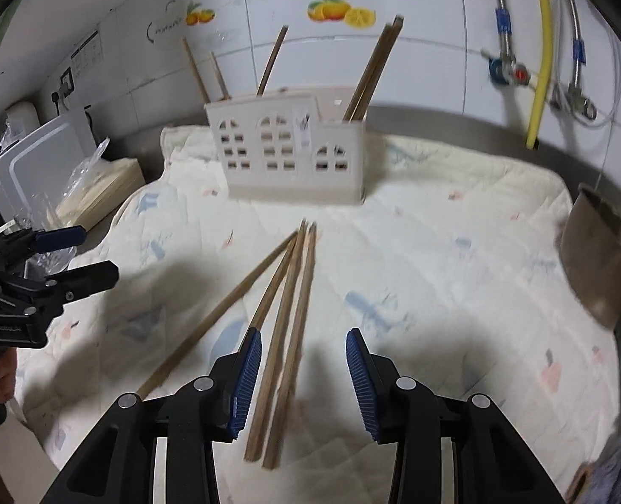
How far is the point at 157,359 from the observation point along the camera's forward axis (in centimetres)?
17.3

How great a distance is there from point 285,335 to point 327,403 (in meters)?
0.06

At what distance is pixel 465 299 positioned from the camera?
0.650 ft

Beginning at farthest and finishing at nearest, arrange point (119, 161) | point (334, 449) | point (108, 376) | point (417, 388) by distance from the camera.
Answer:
point (119, 161) > point (108, 376) > point (334, 449) > point (417, 388)

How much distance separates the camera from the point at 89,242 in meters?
0.34

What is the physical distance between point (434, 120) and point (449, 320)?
0.939ft

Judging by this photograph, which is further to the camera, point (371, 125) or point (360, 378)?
point (371, 125)

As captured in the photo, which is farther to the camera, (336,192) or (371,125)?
(371,125)

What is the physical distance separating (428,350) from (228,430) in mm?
154

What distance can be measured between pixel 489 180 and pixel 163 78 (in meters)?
0.62

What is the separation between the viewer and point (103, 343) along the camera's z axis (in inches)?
7.14

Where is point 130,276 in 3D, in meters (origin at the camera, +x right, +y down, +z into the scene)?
(-0.210, 0.025, 0.253)

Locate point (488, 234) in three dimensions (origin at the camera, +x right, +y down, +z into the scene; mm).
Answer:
(216, -25, 265)

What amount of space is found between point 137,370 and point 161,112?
518 millimetres

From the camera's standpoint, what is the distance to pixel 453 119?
30.3cm

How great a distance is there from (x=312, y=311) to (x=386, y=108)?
0.30 meters

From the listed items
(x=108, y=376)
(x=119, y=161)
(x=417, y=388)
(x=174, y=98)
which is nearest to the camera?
(x=417, y=388)

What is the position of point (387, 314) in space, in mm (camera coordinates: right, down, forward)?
(61, 48, 195)

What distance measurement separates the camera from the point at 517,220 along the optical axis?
285mm

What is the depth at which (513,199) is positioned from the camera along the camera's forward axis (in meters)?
0.30

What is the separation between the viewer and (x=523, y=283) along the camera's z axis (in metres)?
0.20

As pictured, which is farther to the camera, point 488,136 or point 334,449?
point 488,136

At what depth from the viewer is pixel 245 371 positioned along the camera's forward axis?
8.7 centimetres
